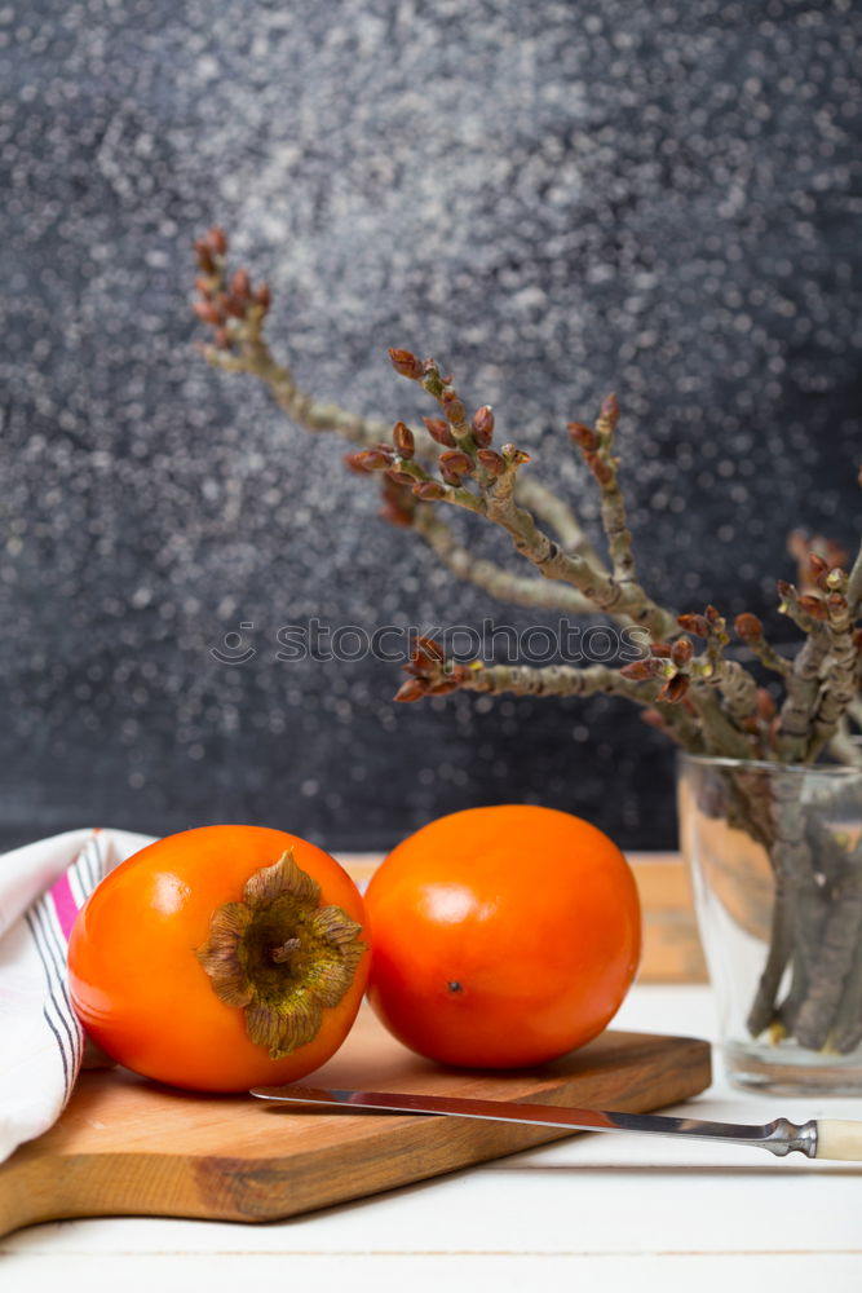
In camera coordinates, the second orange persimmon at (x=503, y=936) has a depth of 49.7 cm.
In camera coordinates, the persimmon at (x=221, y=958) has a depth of 46.5 cm.
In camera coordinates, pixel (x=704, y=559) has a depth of 72.2 cm.
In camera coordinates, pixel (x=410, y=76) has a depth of 72.2 cm.
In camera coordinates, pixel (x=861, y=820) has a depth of 53.8 cm.
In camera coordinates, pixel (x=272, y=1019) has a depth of 46.8 cm.
